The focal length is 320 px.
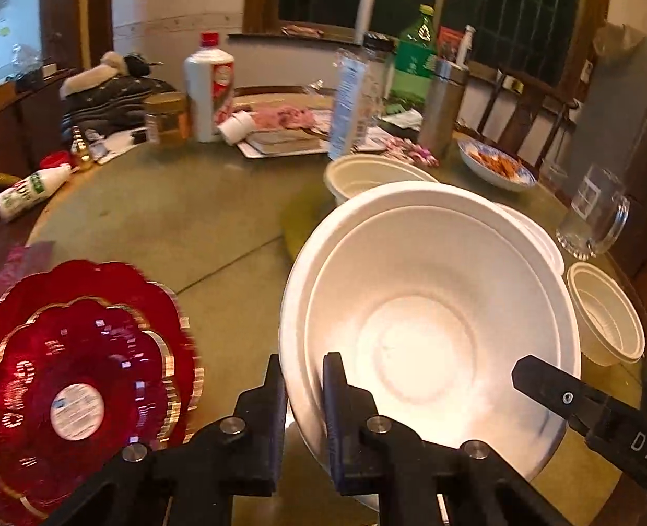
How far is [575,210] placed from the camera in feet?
1.331

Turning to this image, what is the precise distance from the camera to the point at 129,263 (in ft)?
1.010

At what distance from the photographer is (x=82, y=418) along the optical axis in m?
0.153

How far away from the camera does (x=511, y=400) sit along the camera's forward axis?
143 mm

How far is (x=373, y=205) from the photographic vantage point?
0.146 metres

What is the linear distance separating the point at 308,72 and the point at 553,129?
1.216m

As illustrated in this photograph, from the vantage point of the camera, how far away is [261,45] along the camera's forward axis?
137.4 cm

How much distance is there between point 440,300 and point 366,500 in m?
0.123

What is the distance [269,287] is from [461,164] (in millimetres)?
508

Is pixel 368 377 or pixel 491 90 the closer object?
pixel 368 377

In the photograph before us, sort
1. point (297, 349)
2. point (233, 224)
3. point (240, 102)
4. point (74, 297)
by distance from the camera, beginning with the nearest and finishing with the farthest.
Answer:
1. point (297, 349)
2. point (74, 297)
3. point (233, 224)
4. point (240, 102)

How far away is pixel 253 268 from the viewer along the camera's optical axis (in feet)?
1.093

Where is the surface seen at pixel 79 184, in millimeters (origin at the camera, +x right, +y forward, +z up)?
(-405, 416, 140)

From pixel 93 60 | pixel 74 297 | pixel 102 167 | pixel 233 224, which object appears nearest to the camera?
pixel 74 297

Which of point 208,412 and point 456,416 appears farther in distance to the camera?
point 208,412

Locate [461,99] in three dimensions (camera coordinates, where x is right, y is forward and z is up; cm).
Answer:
(26.0, 50.6, 30.6)

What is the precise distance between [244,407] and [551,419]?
5.75 inches

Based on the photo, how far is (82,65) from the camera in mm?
995

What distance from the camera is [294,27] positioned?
1311 millimetres

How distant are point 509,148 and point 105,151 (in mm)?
1526

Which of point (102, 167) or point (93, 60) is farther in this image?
point (93, 60)

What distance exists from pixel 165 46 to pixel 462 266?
1932 mm

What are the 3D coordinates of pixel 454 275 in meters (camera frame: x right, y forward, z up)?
(0.076, 0.176, -0.006)
